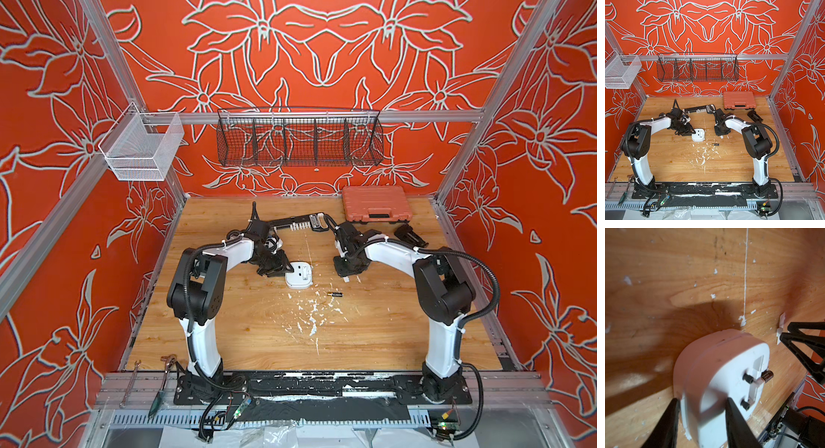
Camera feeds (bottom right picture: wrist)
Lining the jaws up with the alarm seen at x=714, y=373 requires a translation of 0.8cm right and 3.0cm up.
